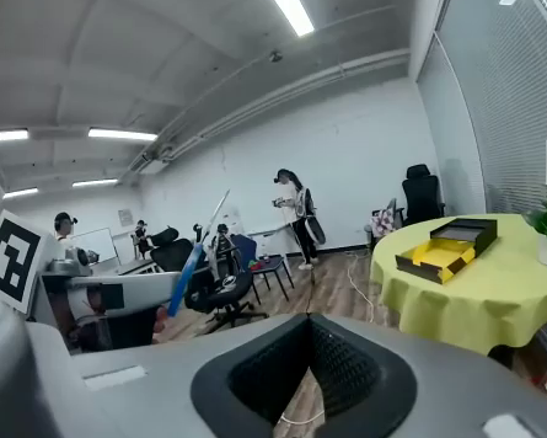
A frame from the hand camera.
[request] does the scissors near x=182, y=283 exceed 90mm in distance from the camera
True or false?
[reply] True
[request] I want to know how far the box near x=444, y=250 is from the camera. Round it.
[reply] Its depth is about 53cm.
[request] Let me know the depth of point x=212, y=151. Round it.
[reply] Somewhere near 409cm.
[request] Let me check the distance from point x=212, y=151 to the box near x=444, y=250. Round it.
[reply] approx 443cm
